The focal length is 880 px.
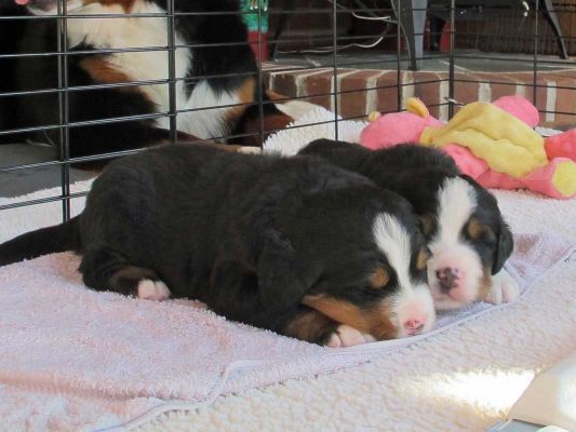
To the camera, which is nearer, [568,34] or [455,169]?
[455,169]

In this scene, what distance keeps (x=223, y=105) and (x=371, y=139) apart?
56 cm

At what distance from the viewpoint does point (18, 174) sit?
294 cm

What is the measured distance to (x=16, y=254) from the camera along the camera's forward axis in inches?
78.3

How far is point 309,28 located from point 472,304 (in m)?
4.10

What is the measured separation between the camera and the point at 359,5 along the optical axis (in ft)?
16.9

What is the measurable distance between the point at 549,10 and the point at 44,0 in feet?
8.32

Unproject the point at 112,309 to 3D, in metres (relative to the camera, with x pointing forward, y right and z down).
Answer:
(1.63, -0.32, 0.17)

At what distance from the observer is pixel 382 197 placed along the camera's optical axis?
1.49 meters

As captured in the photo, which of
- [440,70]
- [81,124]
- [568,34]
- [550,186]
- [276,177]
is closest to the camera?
[276,177]

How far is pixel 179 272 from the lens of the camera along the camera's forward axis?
5.58 feet

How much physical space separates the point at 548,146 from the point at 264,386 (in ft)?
5.57

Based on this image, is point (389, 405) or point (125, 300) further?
point (125, 300)

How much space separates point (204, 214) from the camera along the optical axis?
1.69 m

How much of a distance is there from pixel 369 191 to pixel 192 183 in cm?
43

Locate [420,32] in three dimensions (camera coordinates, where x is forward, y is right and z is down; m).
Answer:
(4.15, 0.63, -0.87)

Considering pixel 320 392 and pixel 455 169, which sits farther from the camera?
pixel 455 169

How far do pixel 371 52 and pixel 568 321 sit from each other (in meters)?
3.98

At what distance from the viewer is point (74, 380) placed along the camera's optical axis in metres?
1.25

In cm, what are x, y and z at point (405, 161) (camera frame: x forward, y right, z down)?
(182, 24, -11)

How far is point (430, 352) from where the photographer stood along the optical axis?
144cm

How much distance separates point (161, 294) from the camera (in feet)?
5.60

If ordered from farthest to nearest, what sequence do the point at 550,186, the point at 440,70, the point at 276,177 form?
the point at 440,70 > the point at 550,186 > the point at 276,177
